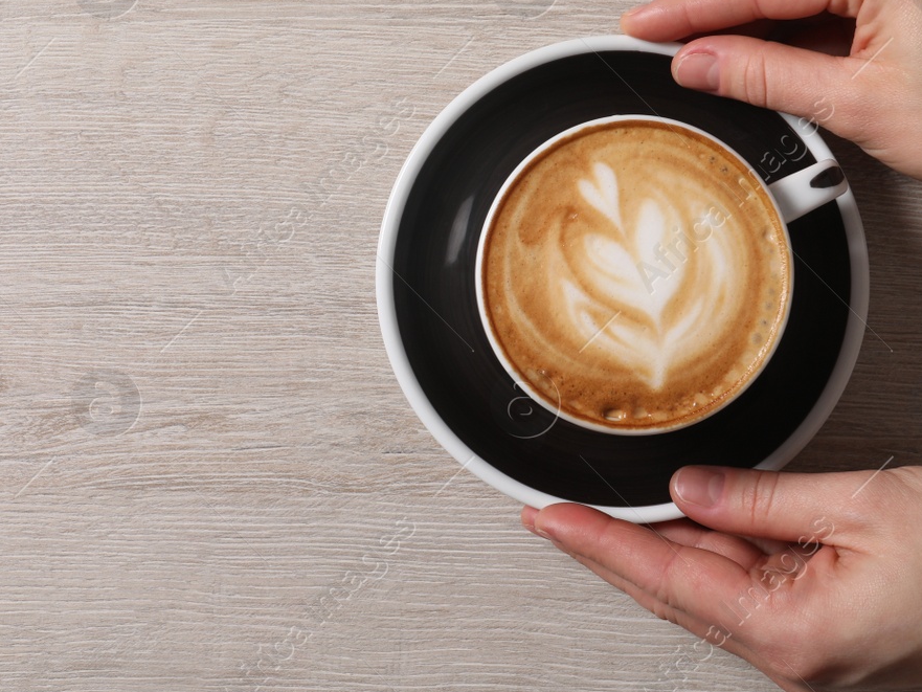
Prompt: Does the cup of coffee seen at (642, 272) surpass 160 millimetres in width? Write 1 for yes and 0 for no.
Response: 0

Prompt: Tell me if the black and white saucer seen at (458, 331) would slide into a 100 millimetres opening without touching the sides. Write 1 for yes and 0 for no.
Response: 0

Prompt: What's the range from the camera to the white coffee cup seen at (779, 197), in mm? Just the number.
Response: 350

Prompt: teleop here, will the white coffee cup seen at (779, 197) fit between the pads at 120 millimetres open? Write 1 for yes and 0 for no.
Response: 1

